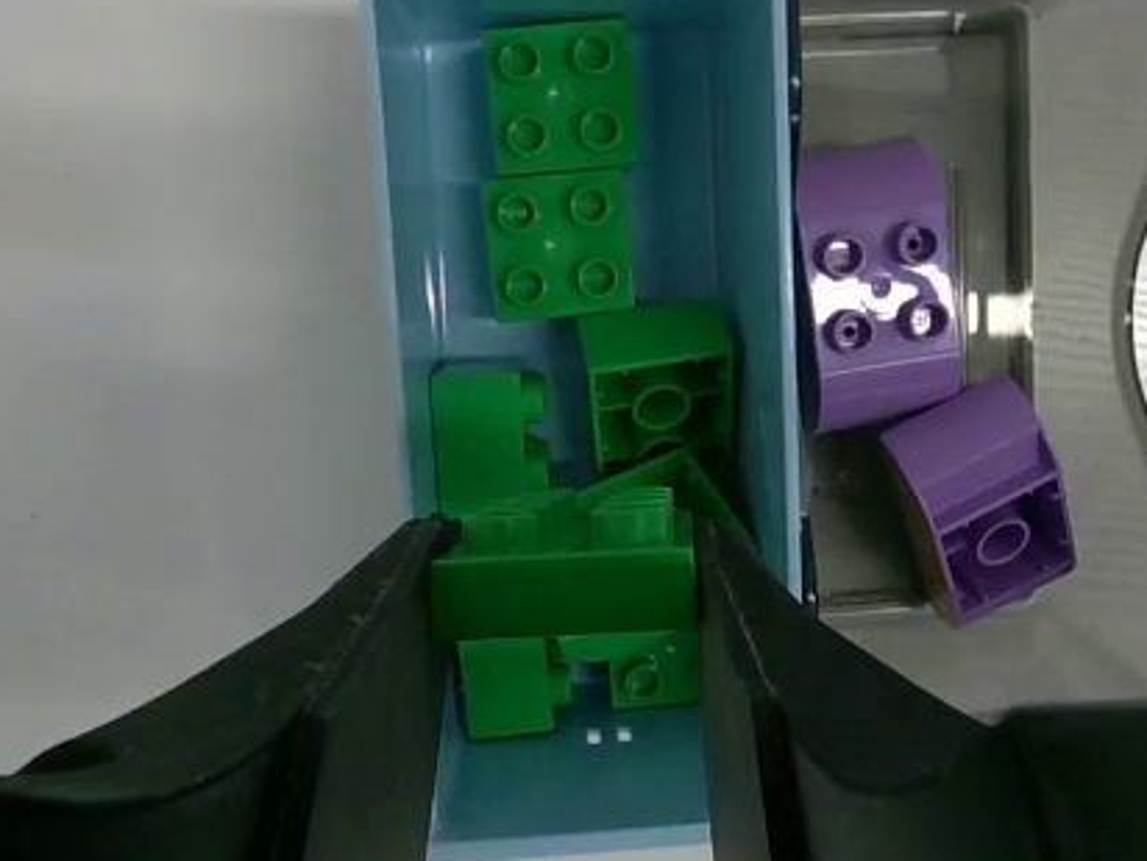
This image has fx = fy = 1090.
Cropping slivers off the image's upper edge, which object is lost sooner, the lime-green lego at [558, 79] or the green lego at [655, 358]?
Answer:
the lime-green lego
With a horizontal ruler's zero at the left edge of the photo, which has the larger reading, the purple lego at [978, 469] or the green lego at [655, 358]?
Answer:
the purple lego
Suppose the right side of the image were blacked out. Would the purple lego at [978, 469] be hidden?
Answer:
yes
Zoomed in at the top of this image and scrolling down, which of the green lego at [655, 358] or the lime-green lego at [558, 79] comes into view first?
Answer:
the lime-green lego
